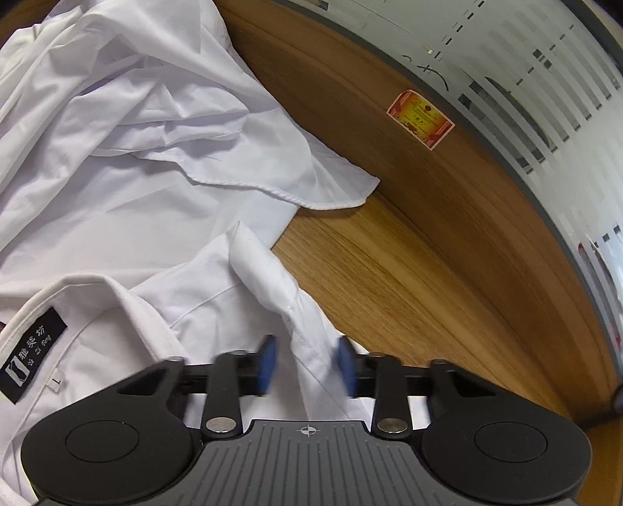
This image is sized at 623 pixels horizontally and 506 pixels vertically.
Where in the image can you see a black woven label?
[33,356]

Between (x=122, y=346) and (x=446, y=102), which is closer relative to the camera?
(x=122, y=346)

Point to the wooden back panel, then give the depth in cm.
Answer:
(350, 97), 27.7 cm

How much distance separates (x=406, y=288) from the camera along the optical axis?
266 mm

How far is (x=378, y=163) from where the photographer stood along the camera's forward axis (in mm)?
307

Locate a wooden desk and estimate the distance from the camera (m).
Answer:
(389,280), 0.261 m

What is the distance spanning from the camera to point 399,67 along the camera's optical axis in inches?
9.34

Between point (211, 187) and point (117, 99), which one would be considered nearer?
point (117, 99)

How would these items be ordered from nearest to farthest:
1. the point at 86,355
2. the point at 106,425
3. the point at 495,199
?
the point at 106,425, the point at 86,355, the point at 495,199

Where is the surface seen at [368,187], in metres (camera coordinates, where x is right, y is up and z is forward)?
(0.062, 0.090, 0.309)

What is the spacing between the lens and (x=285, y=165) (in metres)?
0.245

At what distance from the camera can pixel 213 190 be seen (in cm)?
21.0

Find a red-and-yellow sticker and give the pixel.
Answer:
(420, 118)

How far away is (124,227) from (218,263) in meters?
0.074

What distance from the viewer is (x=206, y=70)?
194mm

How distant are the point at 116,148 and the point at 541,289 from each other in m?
0.461

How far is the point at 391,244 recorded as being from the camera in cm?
28.8

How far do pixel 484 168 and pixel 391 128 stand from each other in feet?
0.357

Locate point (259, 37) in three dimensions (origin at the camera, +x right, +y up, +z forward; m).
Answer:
(-0.063, 0.280, 0.267)

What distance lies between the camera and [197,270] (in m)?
0.158

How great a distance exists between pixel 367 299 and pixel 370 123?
0.623 feet
